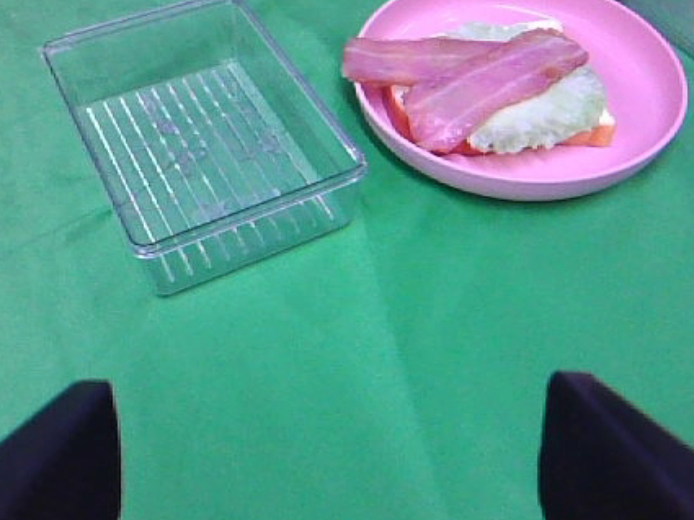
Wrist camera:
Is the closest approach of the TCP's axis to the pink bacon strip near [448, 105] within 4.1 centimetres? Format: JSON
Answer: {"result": false}
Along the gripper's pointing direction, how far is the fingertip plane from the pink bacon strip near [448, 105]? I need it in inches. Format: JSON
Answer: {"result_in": 15.1}
